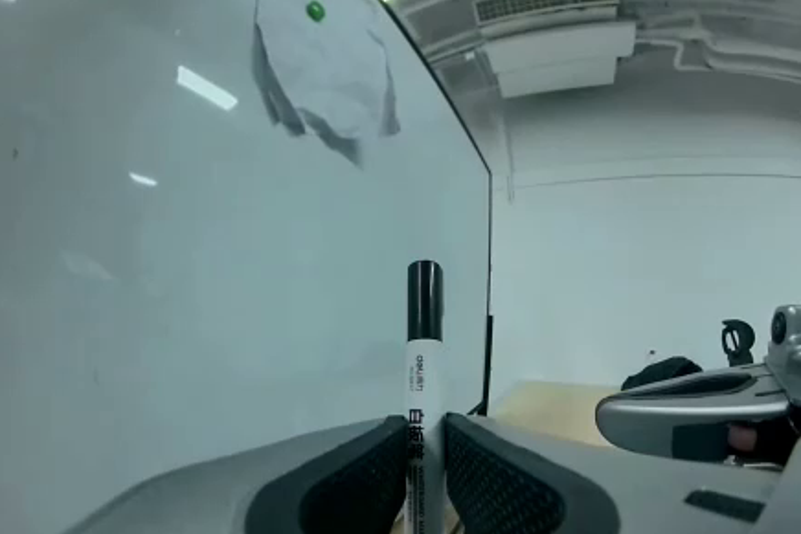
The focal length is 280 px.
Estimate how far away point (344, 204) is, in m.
0.36
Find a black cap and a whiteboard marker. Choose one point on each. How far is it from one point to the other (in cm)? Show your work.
Black cap: pixel (427, 279), depth: about 12.9 cm
Whiteboard marker: pixel (417, 522), depth: about 9.5 cm
Gap across the image: about 10.3 cm
Depth gap = 12.9 - 9.5 = 3.4 cm
Total distance = sqrt(gap across the image^2 + depth gap^2) = sqrt(10.3^2 + 3.4^2) = 10.8 cm
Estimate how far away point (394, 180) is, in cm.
46.9
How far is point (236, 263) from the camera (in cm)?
23.5
